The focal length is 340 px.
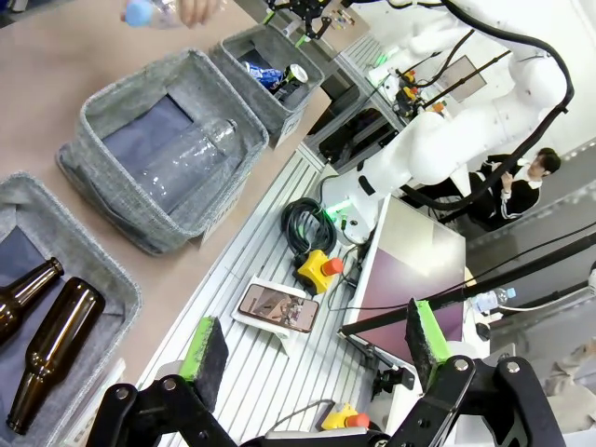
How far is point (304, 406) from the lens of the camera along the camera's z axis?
0.659 m

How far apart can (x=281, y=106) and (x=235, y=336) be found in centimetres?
45.9

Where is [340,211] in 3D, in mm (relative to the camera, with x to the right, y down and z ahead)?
(115, -47, 924)

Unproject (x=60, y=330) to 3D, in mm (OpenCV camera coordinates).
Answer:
(-248, 106, 279)

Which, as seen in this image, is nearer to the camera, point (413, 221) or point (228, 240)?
point (228, 240)

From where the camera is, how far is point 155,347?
390 mm

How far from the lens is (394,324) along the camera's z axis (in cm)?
83.0

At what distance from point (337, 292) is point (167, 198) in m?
0.531

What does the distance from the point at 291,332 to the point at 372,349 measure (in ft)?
0.821

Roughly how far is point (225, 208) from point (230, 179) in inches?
3.79

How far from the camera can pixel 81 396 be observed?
0.248m

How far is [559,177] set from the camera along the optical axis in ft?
9.216

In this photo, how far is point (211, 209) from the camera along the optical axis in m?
0.453

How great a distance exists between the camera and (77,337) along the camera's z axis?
293 mm

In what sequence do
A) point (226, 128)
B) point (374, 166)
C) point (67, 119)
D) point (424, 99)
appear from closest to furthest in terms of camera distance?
point (67, 119) → point (226, 128) → point (374, 166) → point (424, 99)

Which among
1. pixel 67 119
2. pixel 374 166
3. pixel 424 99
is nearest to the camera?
pixel 67 119

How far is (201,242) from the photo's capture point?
0.493 m

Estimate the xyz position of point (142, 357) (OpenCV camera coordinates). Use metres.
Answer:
(-0.197, 0.162, 0.373)

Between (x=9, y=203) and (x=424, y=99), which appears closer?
(x=9, y=203)

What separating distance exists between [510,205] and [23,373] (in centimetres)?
319.2

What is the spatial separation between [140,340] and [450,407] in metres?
0.400

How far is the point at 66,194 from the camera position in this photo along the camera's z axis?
379 millimetres

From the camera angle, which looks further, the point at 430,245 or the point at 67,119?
the point at 430,245
